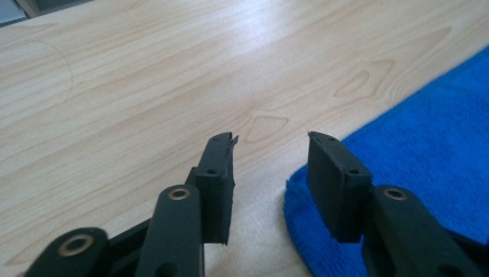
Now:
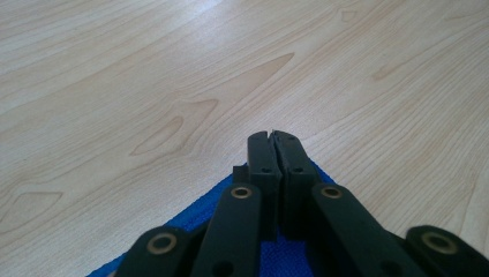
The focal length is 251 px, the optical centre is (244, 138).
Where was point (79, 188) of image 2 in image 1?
[300, 116]
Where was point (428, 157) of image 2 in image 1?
out of view
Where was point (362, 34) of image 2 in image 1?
out of view
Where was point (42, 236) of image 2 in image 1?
[282, 147]
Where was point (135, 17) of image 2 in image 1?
out of view
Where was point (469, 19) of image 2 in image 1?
out of view
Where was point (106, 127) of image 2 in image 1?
[308, 75]
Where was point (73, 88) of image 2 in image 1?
[273, 46]
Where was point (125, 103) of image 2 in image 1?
[317, 58]
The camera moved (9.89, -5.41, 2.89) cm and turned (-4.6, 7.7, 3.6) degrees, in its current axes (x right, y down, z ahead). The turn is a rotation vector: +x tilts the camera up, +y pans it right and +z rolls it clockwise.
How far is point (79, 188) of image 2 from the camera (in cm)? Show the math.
Match in image 1: (300, 116)
Lens distortion: small
With the camera's turn undone = (300, 116) rotated by (4.6, -7.7, -3.6) degrees = (264, 94)
Shift in x = 264 − 79 = 185 px
Pixels from centre = 264 − 244 = 20 px
Depth = (focal length × move right − pixels from centre × move ahead) ÷ shift = (251 × 9.89 − 20 × 2.89) ÷ 185 = (2482.39 − 57.8) ÷ 185 = 2424.59 ÷ 185 = 13.1 cm
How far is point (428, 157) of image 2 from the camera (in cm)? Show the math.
Match in image 1: out of view, so can't triangulate
Depth ≈ 16.3 cm
